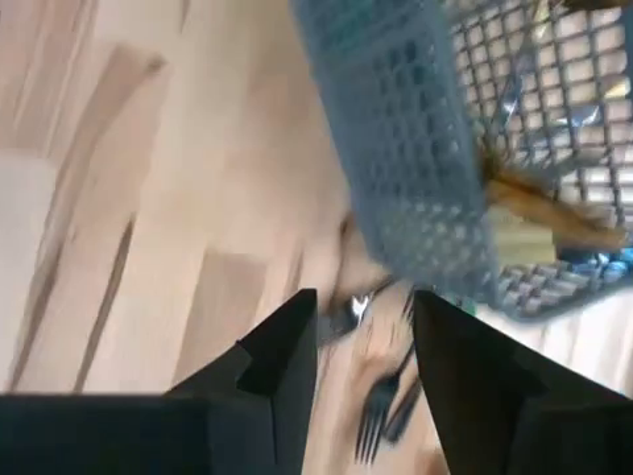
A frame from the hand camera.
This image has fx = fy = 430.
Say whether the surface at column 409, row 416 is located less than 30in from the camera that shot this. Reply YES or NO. YES
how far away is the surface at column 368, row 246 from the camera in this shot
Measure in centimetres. 31.9cm
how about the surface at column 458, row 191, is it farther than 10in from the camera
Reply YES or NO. NO
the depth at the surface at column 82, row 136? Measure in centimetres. 24.0cm
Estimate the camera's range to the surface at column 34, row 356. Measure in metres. 0.245m
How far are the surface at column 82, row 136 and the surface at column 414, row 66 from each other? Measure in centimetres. 18.2cm
